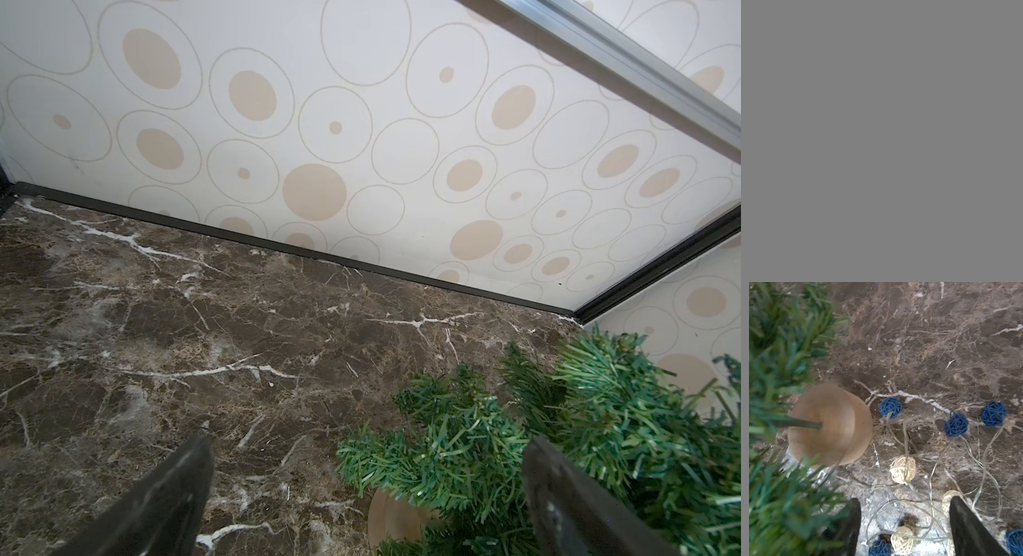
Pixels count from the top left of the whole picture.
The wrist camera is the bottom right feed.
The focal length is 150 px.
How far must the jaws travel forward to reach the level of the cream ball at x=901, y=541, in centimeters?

4.3 centimeters

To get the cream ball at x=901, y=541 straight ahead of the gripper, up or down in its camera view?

down

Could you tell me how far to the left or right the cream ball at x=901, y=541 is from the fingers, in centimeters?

left: 0.5 centimeters

